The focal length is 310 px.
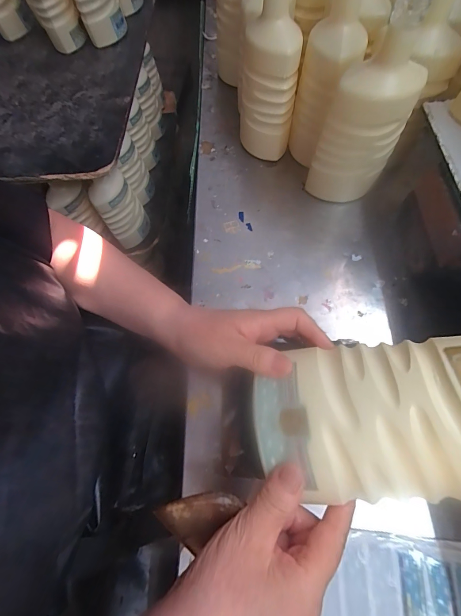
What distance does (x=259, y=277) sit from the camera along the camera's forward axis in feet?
1.37

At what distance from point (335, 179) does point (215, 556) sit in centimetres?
42.1

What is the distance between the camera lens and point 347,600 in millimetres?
317

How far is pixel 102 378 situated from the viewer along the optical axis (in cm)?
29.7

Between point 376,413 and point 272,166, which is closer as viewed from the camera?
point 376,413

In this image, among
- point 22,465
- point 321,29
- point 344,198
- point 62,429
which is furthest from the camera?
point 344,198

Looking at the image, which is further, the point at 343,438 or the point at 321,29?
the point at 321,29

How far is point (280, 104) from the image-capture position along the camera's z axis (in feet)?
1.25

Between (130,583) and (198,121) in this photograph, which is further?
(198,121)

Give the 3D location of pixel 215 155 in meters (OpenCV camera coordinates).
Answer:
(-0.024, -0.257, 0.478)

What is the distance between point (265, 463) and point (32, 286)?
237 mm

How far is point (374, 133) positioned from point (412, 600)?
1.460 feet

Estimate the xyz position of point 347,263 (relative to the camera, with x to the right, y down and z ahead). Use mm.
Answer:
(158, -67, 425)

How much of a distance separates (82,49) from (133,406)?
0.69 meters

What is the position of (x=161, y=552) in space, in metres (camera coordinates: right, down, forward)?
(-0.077, 0.257, 0.390)

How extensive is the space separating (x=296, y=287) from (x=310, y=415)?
0.20 m

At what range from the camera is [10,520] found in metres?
0.21

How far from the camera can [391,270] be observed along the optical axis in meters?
0.42

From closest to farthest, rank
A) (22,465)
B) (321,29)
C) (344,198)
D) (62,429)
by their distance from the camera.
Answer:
1. (22,465)
2. (62,429)
3. (321,29)
4. (344,198)

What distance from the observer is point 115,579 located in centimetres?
35.1

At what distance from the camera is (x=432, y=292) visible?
391 millimetres

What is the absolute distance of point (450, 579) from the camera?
12.74 inches

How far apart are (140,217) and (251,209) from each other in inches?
12.62
